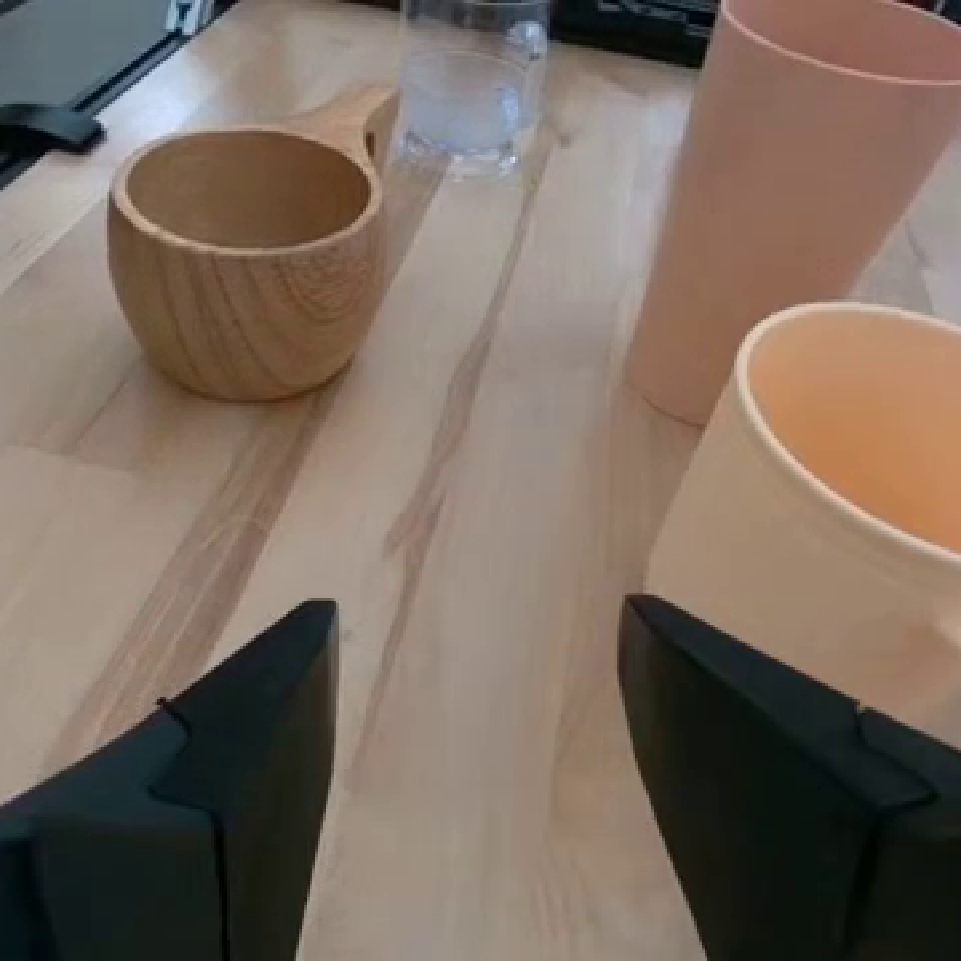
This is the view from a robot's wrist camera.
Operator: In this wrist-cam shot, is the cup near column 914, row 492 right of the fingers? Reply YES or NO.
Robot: YES
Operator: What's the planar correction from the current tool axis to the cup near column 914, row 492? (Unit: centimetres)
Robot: 12.7 centimetres to the right, 2.6 centimetres down
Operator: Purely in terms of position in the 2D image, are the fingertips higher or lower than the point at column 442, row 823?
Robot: higher
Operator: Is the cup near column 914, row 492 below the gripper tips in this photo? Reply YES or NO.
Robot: NO
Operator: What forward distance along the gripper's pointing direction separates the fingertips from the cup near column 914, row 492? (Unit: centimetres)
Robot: approx. 11.7 centimetres
